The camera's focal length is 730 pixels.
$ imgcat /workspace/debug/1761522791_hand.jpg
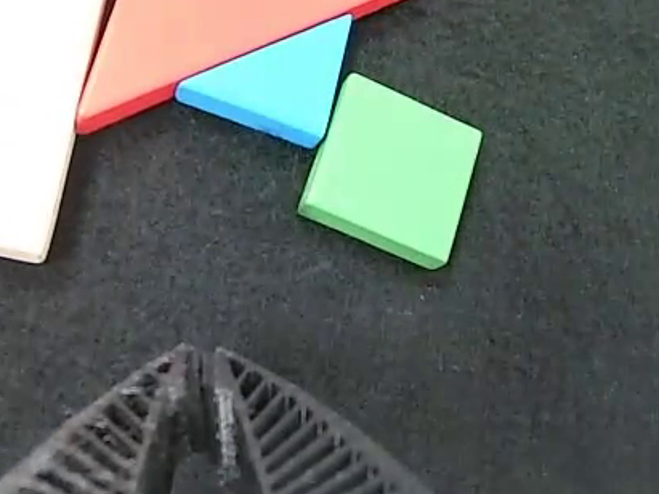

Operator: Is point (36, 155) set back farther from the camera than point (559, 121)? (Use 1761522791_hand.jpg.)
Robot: No.
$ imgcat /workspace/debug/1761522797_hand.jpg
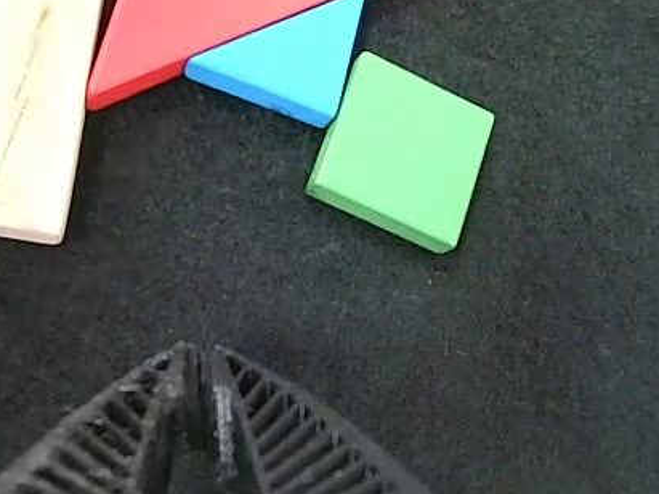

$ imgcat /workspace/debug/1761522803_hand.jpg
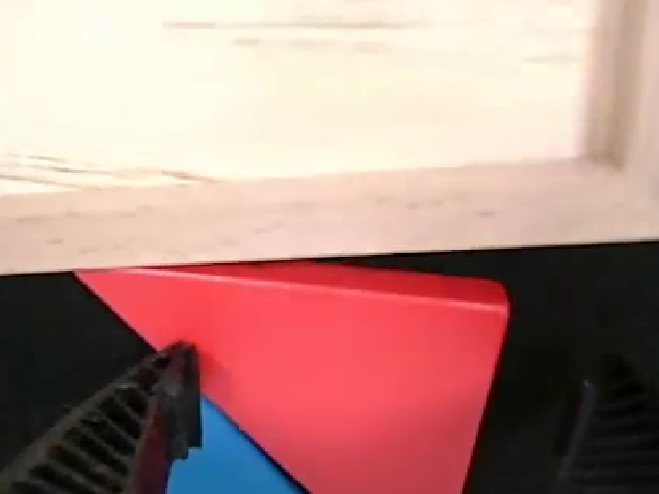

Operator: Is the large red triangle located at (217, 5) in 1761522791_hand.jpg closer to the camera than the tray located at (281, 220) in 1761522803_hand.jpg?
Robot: No.
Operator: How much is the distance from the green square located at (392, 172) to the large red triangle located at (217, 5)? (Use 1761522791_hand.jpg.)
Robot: 5.6 centimetres.
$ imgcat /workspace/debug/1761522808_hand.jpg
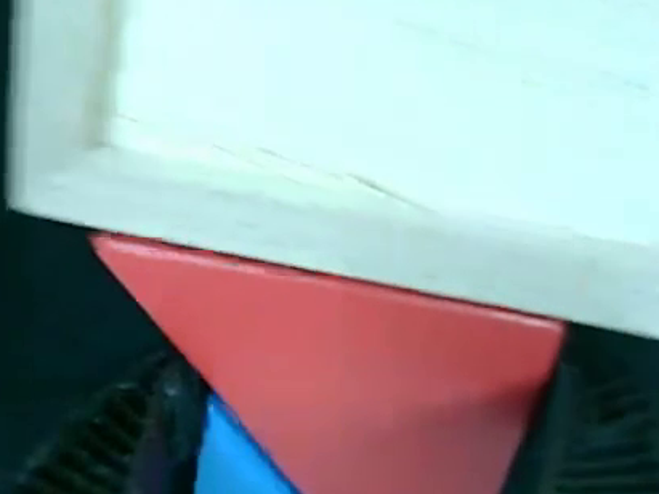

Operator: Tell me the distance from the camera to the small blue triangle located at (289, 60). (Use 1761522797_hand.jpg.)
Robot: 16.6 centimetres.
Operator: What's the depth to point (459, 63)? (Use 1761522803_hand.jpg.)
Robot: 11.0 centimetres.
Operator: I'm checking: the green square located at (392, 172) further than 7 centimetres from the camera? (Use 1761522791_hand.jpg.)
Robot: Yes.
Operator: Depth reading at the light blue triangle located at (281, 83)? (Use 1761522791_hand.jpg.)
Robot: 16.8 centimetres.
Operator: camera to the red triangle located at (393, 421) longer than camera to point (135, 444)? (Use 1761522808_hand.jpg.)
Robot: Yes.
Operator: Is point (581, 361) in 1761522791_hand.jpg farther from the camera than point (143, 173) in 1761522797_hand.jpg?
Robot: Yes.
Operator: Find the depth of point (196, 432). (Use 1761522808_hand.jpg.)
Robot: 12.4 centimetres.
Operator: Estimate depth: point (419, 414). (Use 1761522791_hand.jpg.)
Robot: 16.4 centimetres.
